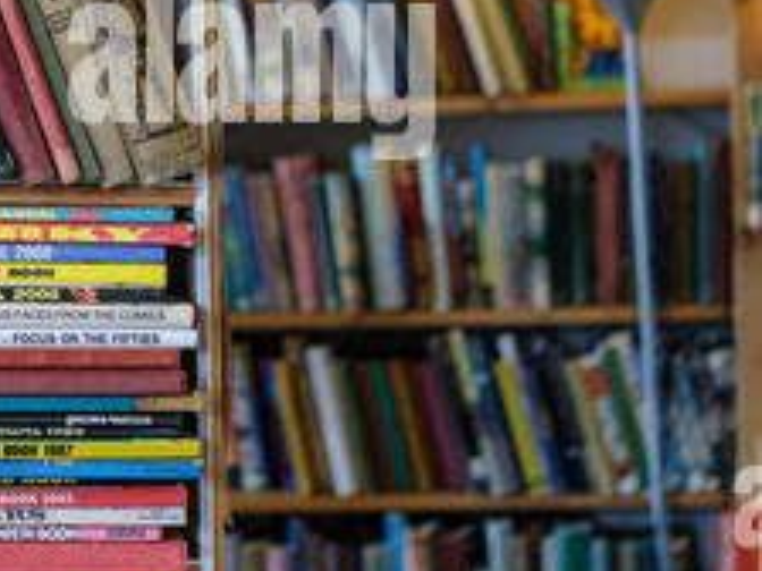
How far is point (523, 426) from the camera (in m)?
3.58
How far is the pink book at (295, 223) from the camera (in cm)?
356.4
